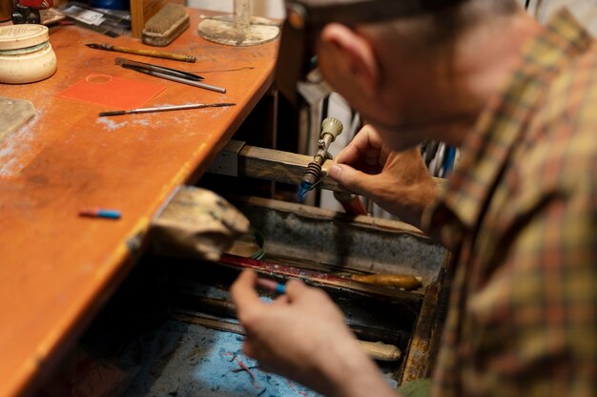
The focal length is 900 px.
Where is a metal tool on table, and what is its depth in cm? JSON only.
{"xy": [167, 108], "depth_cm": 100.0}
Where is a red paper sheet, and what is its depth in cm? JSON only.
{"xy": [112, 92], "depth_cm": 103.9}
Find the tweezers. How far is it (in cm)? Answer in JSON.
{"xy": [167, 73], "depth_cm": 108.7}
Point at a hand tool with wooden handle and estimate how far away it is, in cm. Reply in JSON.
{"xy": [390, 280], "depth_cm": 117.9}
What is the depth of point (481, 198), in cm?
72.2
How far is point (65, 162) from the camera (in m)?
0.90
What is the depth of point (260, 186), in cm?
139.9
